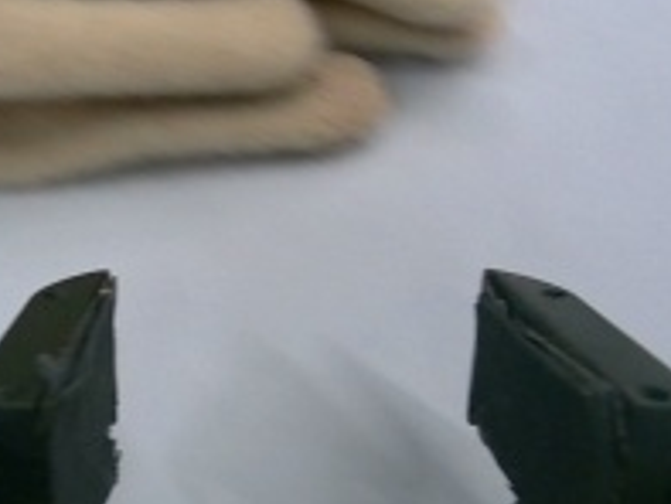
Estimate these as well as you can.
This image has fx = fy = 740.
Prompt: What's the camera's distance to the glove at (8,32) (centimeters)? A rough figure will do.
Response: 13cm

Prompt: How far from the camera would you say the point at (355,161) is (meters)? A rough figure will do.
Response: 0.15m

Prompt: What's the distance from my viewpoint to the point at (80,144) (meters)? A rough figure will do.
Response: 0.14m

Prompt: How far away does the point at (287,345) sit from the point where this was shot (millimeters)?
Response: 130mm

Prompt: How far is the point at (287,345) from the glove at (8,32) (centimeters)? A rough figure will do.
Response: 8cm

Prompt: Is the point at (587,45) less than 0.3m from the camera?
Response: yep

